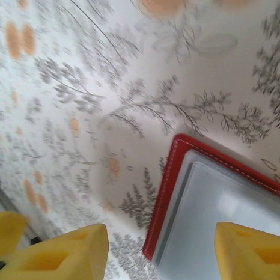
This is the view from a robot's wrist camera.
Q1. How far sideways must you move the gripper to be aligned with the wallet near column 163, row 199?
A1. Right: 0.002 m

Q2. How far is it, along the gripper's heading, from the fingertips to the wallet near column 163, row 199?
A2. 0.058 m

